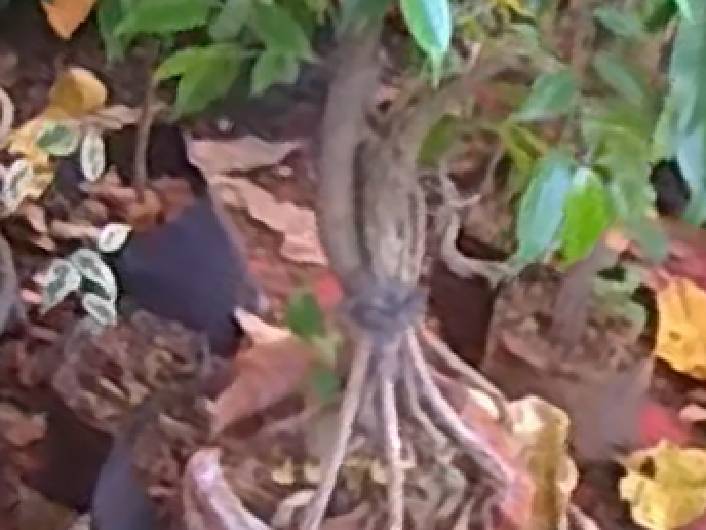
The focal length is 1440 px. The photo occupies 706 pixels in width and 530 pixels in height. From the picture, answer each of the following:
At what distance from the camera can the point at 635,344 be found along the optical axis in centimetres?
108.9

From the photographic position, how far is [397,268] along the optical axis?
26.63 inches

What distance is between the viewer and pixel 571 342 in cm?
111.9

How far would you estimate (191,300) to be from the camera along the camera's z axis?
113.8 centimetres

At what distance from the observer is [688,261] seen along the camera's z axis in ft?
4.358

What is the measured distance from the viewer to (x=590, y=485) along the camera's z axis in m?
1.104

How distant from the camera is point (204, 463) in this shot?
725 millimetres

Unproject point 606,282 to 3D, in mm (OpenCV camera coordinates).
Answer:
(182, 14, 1084)

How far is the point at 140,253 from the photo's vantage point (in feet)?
3.678

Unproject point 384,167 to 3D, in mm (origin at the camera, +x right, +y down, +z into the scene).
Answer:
(13, -44, 660)

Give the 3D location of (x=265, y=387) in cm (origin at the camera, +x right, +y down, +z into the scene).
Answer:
(-4.9, 6.8, 79.2)

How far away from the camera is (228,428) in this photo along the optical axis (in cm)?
78.9
